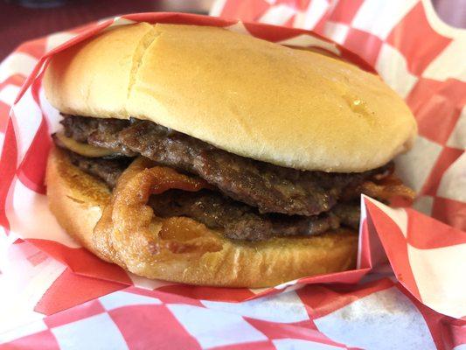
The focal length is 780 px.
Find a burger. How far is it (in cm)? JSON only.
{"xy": [219, 154], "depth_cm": 23.6}
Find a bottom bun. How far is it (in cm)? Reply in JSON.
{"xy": [180, 238], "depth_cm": 23.2}
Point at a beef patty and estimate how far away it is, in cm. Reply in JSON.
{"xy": [233, 178], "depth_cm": 23.3}
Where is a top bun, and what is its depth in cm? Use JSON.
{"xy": [235, 96], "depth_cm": 23.0}
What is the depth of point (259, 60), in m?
0.243
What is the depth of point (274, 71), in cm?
24.1
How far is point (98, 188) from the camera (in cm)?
25.6
